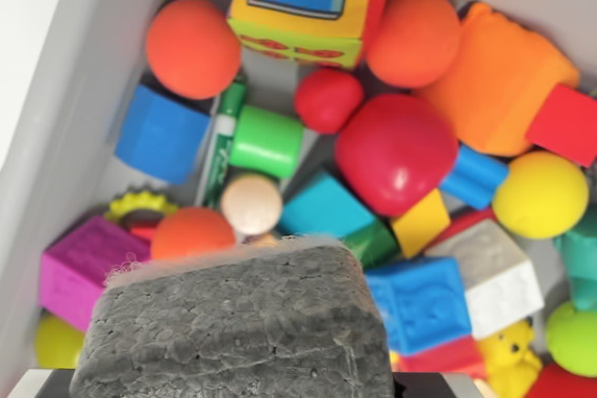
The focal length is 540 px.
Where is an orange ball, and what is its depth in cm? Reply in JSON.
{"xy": [193, 47], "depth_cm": 32.5}
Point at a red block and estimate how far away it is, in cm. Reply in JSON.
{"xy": [563, 127], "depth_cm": 36.6}
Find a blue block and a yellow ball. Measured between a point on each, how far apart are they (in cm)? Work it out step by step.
Blue block: at (163, 132), depth ≈ 33.7 cm
Yellow ball: at (540, 202), depth ≈ 36.8 cm
Offset in the image plane ≈ 25.1 cm
Depth offset = 36.8 - 33.7 = 3.1 cm
Straight-line distance = sqrt(offset in the image plane^2 + depth offset^2) = sqrt(25.1^2 + 3.1^2) = 25.3 cm
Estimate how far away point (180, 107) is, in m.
0.34
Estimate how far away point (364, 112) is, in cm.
34.8
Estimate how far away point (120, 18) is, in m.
0.30
